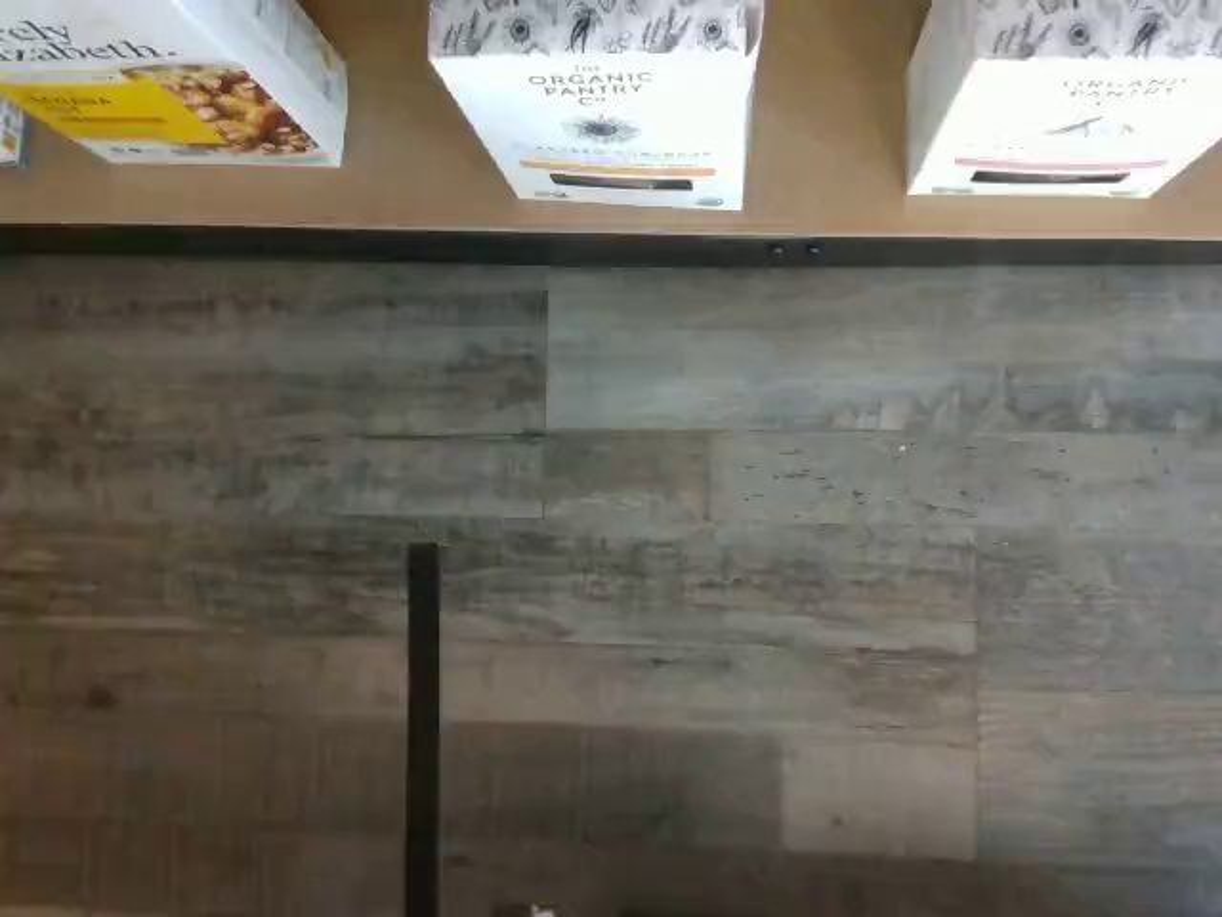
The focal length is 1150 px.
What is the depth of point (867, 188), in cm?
59.8
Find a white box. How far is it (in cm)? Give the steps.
Location: (596, 106)
Edge pixels: (459, 106), (753, 106)
Size in pixels = 753 − 459 = 294 px
Real size ≈ 12.1 cm
Depth = focal length × real size / size in pixels = 1150 × 12.1 / 294 = 47.3 cm
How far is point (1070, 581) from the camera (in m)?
0.64
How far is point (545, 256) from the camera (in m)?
0.67
